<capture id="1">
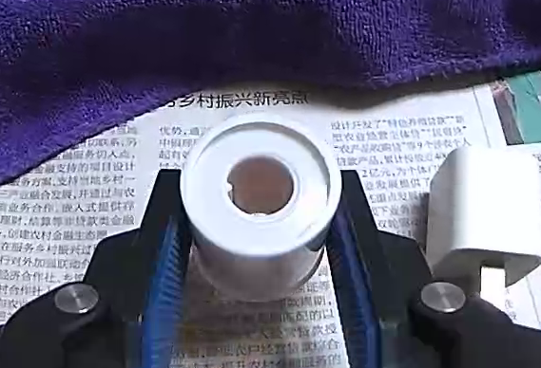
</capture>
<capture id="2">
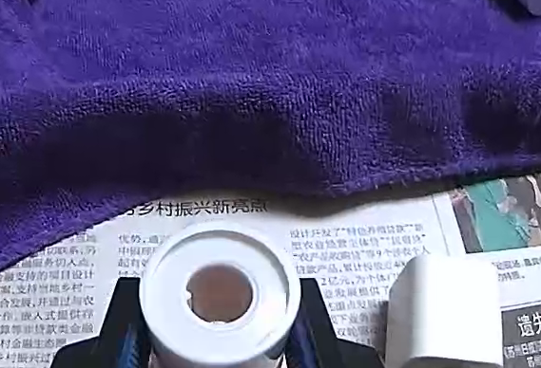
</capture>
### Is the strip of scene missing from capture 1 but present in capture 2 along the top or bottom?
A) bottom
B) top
B

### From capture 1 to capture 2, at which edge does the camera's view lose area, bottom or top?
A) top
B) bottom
B

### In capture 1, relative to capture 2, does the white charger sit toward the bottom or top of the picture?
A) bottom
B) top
B

